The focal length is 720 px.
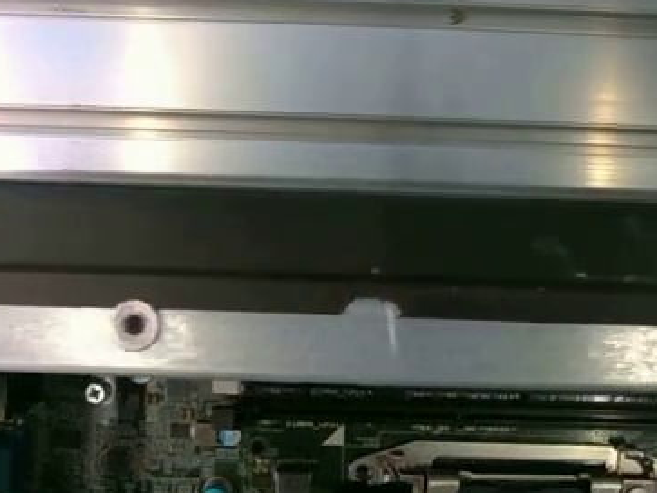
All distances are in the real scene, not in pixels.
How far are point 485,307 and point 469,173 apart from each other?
190 millimetres

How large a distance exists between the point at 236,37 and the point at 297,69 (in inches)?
0.94

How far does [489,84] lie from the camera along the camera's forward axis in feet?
0.824

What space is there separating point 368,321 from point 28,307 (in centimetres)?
3.3

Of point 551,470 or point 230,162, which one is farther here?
point 230,162

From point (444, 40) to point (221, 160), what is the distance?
8.8 centimetres

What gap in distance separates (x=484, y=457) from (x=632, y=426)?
0.046m

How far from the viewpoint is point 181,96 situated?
9.76 inches

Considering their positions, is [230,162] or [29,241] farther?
[230,162]

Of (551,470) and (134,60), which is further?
(134,60)

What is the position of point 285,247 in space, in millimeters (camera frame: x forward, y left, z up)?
(69, 4, 0)

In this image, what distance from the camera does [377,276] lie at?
0.070 metres

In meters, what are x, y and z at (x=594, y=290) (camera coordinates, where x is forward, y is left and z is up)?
(0.070, -0.026, -0.004)

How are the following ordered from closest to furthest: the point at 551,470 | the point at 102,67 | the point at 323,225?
the point at 323,225 → the point at 551,470 → the point at 102,67

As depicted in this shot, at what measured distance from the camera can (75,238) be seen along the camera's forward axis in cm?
6.9

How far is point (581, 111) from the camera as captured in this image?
0.826 ft

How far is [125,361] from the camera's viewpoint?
0.230 ft

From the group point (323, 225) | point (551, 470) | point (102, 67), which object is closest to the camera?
point (323, 225)

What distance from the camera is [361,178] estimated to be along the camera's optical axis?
25.2 cm

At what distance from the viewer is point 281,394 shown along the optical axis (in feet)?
0.714

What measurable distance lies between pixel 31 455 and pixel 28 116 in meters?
0.113

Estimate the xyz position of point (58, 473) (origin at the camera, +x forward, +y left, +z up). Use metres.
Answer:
(0.217, 0.082, -0.069)

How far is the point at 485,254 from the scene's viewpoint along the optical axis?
0.069 m
